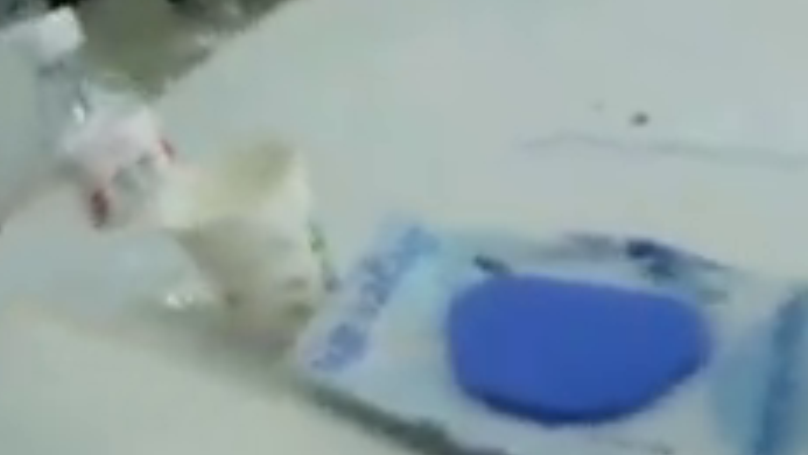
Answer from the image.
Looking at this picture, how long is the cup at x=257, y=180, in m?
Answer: Around 0.090 metres, longest side.
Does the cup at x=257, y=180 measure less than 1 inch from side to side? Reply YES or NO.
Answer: NO
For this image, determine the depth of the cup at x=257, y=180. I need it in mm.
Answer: Around 341 millimetres.
